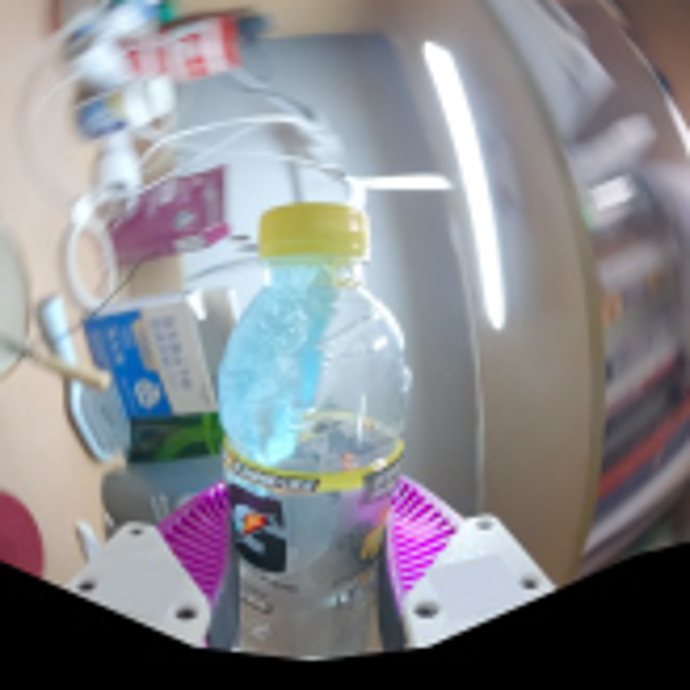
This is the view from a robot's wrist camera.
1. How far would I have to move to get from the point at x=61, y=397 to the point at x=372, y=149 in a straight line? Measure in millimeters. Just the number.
607
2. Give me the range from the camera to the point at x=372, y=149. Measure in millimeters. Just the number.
592
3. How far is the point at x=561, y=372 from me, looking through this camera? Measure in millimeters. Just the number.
303
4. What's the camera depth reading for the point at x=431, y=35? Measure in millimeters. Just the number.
348
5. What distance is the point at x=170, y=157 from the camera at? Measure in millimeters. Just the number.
439
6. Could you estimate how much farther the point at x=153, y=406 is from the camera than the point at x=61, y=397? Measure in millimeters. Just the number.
94
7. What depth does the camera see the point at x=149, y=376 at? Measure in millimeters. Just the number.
340
